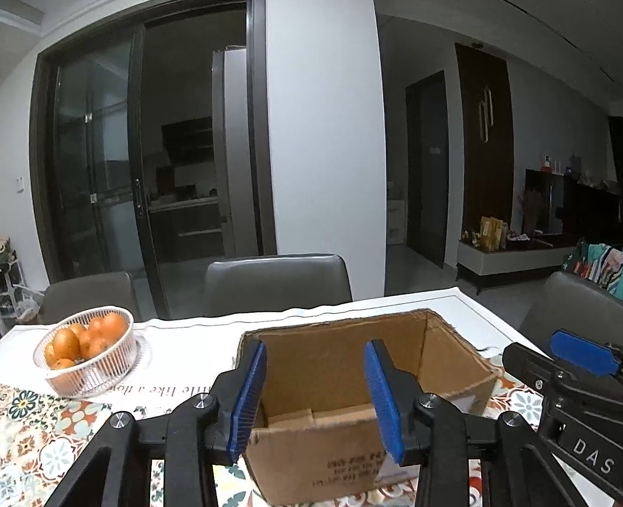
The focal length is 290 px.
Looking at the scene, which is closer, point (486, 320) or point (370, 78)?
point (486, 320)

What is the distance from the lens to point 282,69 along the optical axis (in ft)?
3.956

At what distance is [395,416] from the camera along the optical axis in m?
0.071

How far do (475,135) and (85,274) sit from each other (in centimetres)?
324.6

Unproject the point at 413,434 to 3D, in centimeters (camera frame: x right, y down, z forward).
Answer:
(2.8, 4.9, 6.4)

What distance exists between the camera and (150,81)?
2499 millimetres

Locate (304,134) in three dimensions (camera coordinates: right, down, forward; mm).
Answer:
(-34, -578, 1316)

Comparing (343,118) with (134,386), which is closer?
(134,386)

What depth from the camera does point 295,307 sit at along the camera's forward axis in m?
0.690

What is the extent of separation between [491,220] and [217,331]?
2.376 meters

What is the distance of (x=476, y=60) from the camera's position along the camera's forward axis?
1.930 m

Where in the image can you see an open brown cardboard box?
[319, 475]

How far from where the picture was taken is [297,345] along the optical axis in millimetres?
318

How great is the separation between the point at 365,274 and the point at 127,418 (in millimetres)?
1544

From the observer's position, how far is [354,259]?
5.018 ft

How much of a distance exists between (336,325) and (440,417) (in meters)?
0.257

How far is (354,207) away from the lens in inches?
57.13

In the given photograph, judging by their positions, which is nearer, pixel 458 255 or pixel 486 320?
pixel 486 320
